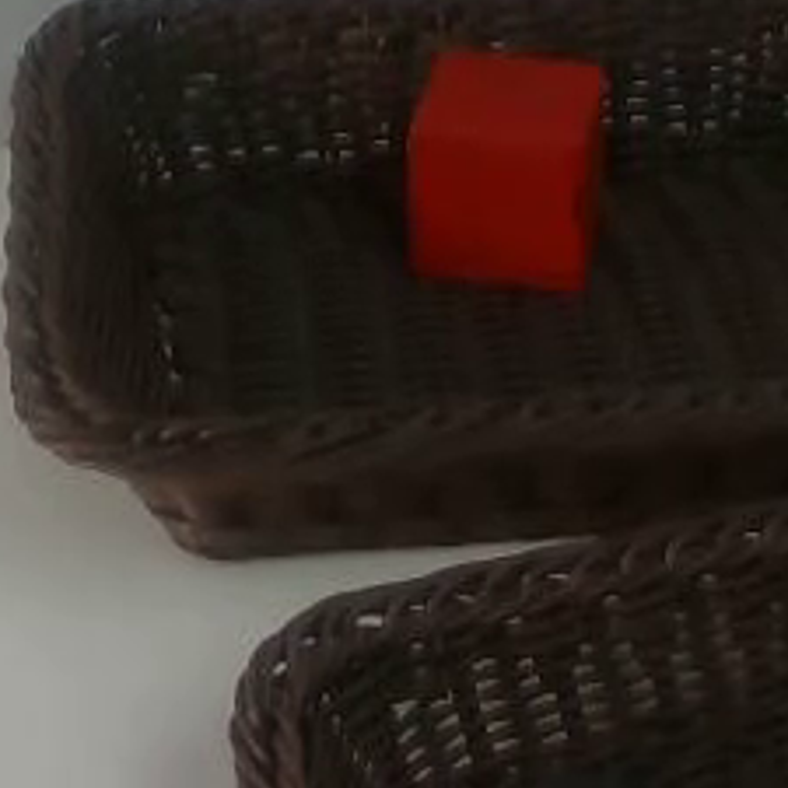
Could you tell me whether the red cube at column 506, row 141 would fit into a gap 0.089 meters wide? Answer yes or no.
Yes.

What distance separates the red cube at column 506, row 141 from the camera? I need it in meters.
The red cube at column 506, row 141 sits about 0.588 meters away.

